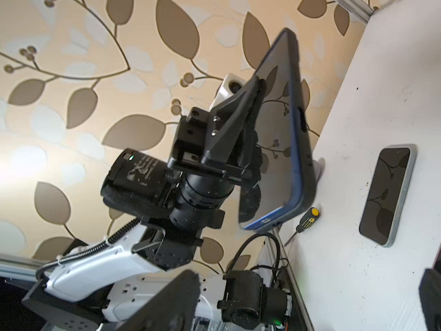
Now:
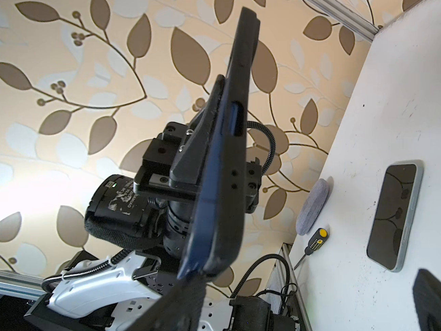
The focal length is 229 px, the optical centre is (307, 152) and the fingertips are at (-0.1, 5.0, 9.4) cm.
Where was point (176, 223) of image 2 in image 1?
[191, 197]
